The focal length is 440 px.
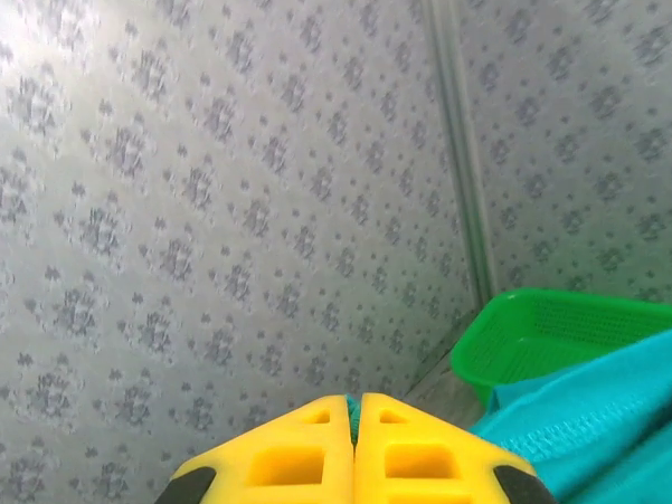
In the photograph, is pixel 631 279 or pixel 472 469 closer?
pixel 472 469

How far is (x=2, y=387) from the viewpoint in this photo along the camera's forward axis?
419 mm

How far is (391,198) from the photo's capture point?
2.421 ft

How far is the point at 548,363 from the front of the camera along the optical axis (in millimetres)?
761

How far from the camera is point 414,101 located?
29.26 inches

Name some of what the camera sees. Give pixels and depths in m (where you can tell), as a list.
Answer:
- green basket (564, 334): 0.790 m
- stitched hem (564, 435)

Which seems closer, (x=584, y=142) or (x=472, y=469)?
(x=472, y=469)

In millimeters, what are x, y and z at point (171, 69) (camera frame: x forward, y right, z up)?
(486, -181, 201)

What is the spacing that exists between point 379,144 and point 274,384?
1.321 ft

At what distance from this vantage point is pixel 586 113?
2.107 ft

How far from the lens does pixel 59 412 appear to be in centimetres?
45.3

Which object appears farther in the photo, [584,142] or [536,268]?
[536,268]

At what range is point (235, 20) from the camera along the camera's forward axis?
52.6 cm

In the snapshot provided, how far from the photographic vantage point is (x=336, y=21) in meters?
0.620

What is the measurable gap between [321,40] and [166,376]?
484 millimetres

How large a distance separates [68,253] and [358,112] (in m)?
0.432

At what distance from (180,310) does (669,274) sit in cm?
71.4

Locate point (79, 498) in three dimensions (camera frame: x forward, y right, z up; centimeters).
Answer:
(47.6, -27.9, -26.9)
